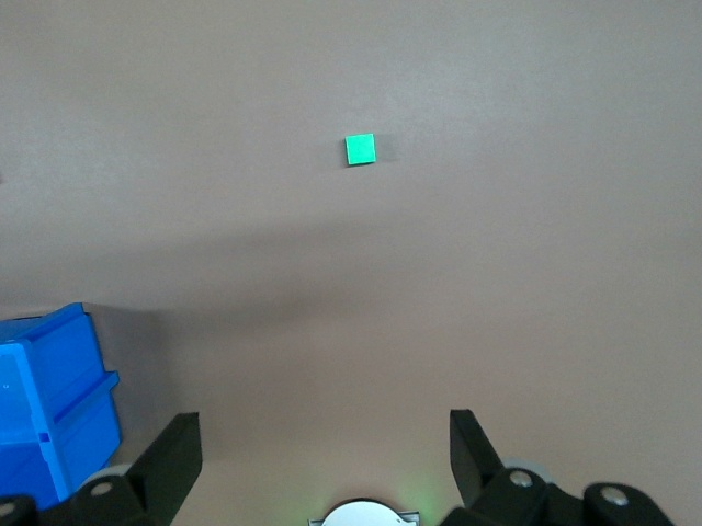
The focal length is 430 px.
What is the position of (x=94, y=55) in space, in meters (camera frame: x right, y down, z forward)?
(-0.334, -0.271, 0.542)

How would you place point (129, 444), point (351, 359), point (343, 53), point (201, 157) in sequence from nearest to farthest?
point (343, 53)
point (201, 157)
point (351, 359)
point (129, 444)

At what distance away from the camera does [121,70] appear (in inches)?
21.48

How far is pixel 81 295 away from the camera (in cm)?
62.4

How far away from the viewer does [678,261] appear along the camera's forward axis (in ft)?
1.925

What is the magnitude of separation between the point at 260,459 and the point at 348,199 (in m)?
0.444

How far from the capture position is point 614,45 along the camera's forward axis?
52.2 centimetres

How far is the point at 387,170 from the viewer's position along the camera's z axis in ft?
1.865

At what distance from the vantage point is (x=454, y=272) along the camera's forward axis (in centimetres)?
60.0

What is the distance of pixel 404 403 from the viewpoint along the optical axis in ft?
2.144

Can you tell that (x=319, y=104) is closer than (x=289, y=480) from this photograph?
Yes

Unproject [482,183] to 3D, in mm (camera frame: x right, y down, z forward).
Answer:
(172, -109, 569)

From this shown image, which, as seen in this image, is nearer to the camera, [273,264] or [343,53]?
[343,53]

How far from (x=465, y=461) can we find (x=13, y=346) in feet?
1.825

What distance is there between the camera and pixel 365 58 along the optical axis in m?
0.535

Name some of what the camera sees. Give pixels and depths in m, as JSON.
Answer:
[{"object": "green cube", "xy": [361, 149], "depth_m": 0.533}, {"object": "empty blue bin", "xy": [67, 363], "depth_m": 0.569}]

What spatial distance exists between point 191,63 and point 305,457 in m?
0.603

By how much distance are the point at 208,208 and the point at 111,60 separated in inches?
8.75
